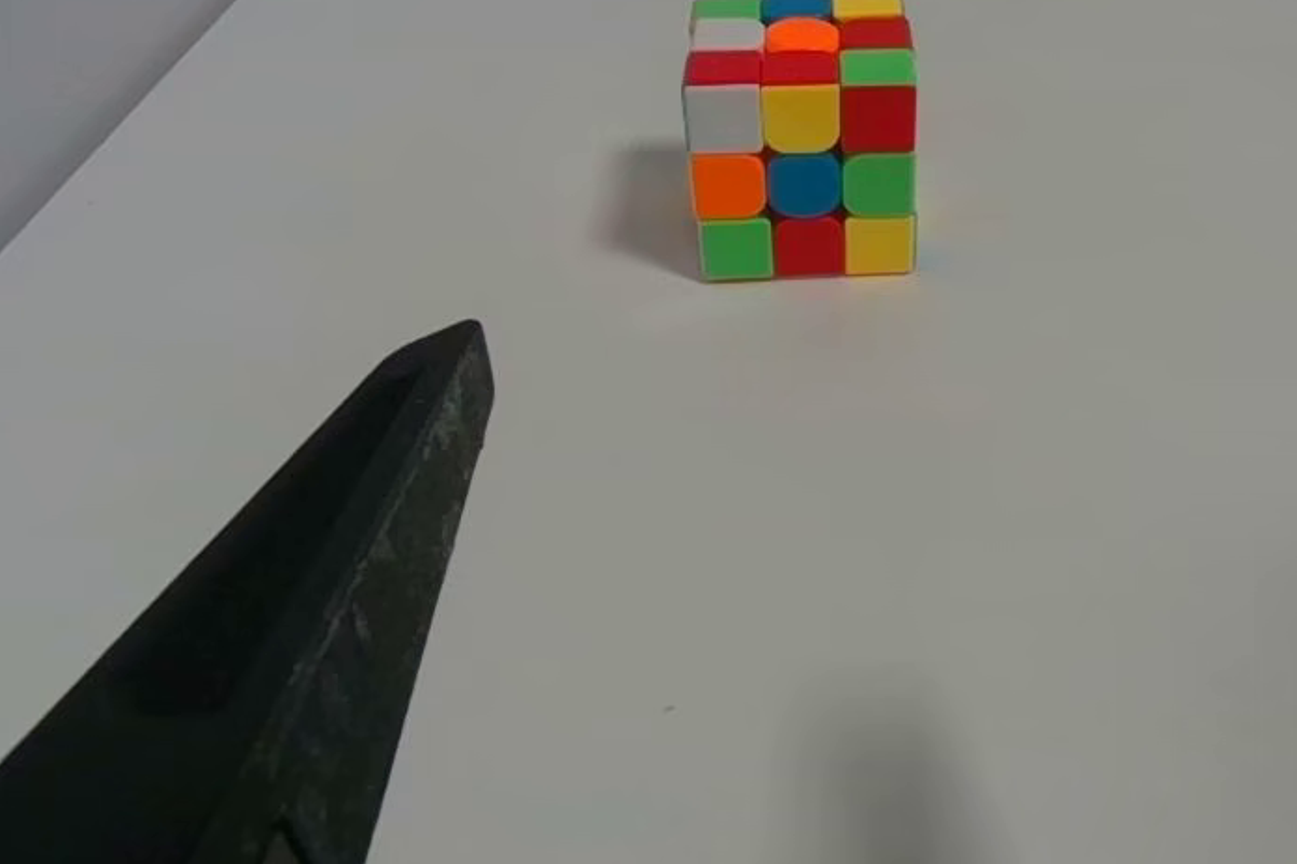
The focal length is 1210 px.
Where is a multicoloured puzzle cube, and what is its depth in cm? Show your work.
Location: (801, 55)
Edges: (687, 137), (914, 128)
Size in pixels = √((914 - 687)² + (137 - 128)²) = 227 px
Physical size ≈ 5.4 cm
Depth = focal length × physical size / size in pixels = 1210 × 5.4 / 227 = 28.8 cm
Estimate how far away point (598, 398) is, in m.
0.281
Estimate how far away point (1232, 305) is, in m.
0.304
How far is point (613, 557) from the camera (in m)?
0.242
